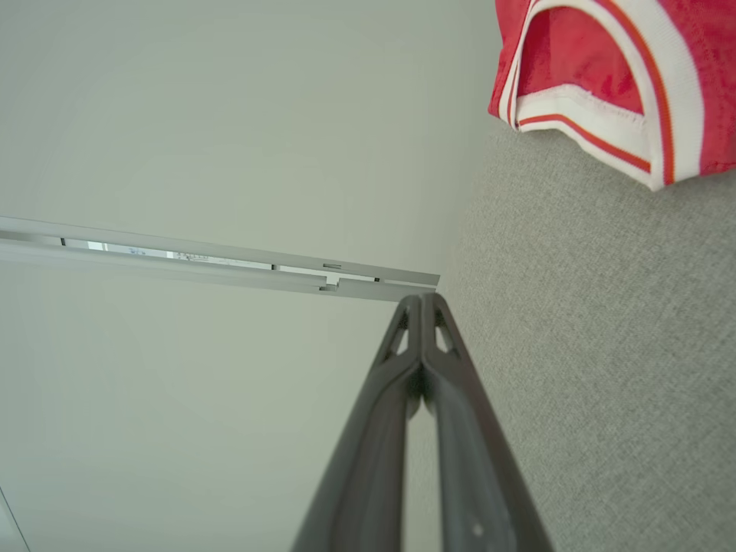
- What distance separates the surface at (146,186) from the camera?
- Approx. 681 millimetres.
- Checking: how far is the surface at (611,67) from my camera right now?
- Approx. 142 millimetres.
- So how far away from us is the surface at (286,172) in this picture?
- Approx. 680 millimetres.
- Give me the depth of the surface at (237,40).
- Approx. 578 millimetres.
- I'm checking: the surface at (404,212) further than 1000 millimetres from the camera?
- Nope.
